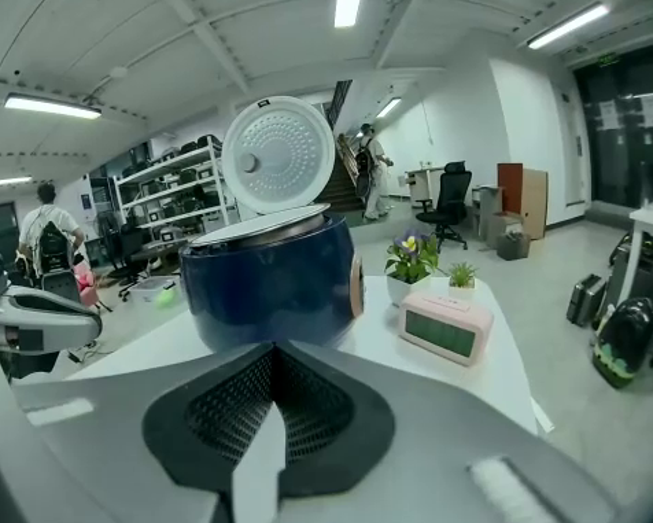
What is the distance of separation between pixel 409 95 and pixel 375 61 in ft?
5.263

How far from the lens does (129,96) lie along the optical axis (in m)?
1.501

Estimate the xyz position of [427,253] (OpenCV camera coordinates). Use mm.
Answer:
(187, -13, 382)

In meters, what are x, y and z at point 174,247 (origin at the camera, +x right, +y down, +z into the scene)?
(-2.280, -0.174, 2.619)

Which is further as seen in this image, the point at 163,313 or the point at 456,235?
the point at 456,235

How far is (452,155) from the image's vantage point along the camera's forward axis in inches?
127.58

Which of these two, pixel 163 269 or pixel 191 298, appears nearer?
pixel 191 298

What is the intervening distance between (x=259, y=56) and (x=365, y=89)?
2429 millimetres

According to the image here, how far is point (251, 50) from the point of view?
1.679 meters

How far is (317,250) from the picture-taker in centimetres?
23.4

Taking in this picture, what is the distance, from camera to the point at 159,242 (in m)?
2.791

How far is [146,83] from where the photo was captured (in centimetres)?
143.9

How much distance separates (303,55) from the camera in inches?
82.23

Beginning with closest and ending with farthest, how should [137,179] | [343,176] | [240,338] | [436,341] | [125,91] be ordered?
[240,338] < [436,341] < [125,91] < [137,179] < [343,176]

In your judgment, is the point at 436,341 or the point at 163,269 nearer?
the point at 436,341

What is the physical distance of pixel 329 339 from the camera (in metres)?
0.260

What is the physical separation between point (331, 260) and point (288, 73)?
11.669 feet

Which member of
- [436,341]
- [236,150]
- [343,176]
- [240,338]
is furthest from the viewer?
[343,176]

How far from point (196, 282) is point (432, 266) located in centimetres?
40.1

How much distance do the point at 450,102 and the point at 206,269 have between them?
4.214 m

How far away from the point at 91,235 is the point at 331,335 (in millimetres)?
6790

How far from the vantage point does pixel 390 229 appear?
3581 millimetres

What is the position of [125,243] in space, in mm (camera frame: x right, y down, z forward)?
(-3155, -220, 2343)
